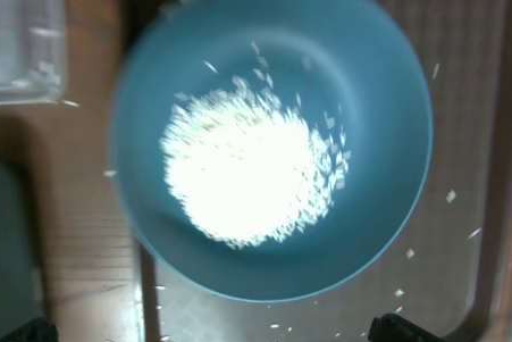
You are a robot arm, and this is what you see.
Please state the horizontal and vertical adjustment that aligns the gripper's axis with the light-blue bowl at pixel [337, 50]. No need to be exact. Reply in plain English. Shift it 9 cm right and 6 cm up.
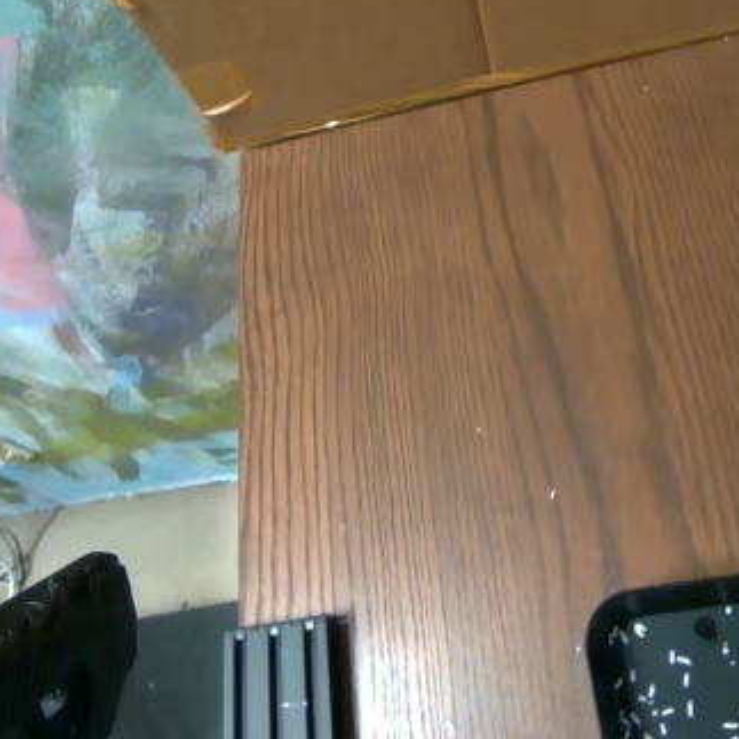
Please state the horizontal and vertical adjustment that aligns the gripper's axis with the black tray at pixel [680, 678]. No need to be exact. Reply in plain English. Shift it 12 cm right and 24 cm down.
